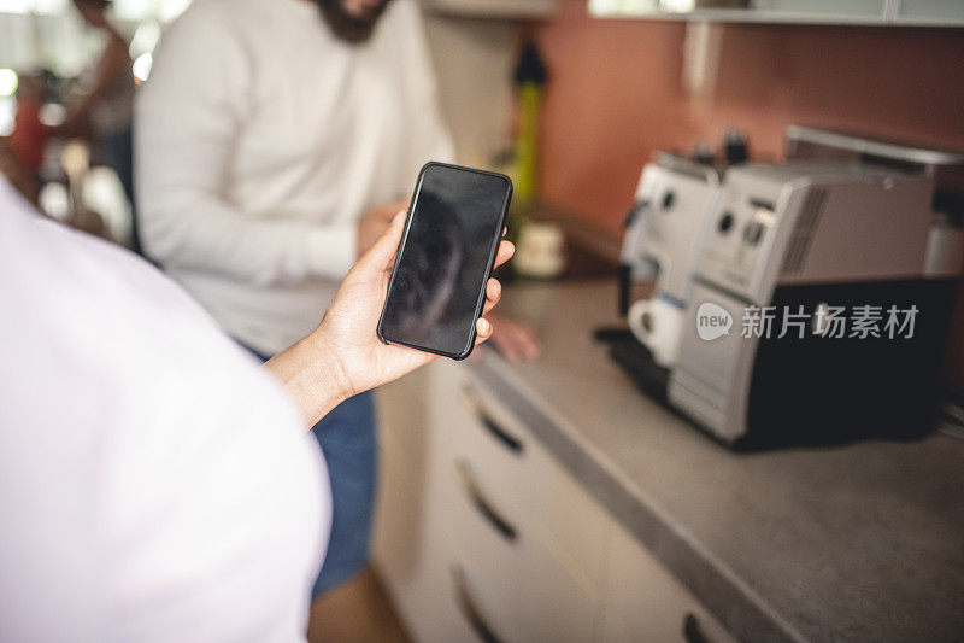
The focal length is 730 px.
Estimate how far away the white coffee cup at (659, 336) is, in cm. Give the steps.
Endpoints: (658, 297), (659, 365)
Real span ~ 10.0 cm
Span in pixels = sqrt((659 - 658)**2 + (365 - 297)**2) = 68 px
Depth = focal length * real span / span in pixels = 730 * 10.0 / 68 = 107.4 cm
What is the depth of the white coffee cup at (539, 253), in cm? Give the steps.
Endpoints: (540, 221), (540, 279)
Real span ~ 12.8 cm
Span in pixels = 279 - 221 = 58 px
Depth = focal length * real span / span in pixels = 730 * 12.8 / 58 = 161.1 cm
